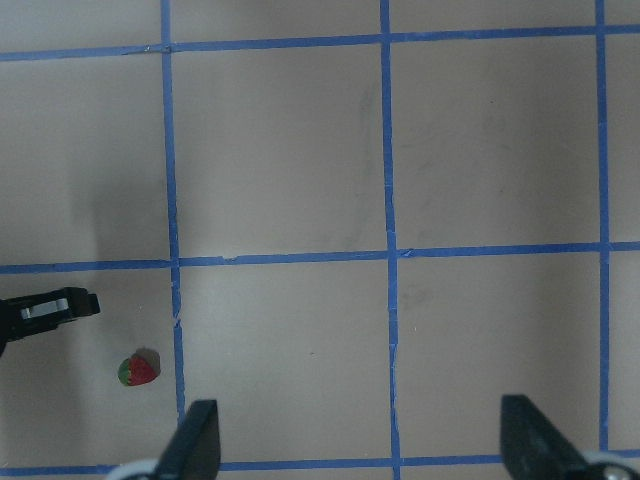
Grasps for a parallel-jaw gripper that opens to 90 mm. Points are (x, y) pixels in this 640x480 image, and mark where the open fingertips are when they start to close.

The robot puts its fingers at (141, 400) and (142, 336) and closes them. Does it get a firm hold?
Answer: Yes

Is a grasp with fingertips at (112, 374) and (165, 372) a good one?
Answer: Yes

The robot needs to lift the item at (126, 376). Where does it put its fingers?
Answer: [[124, 349], [155, 389]]

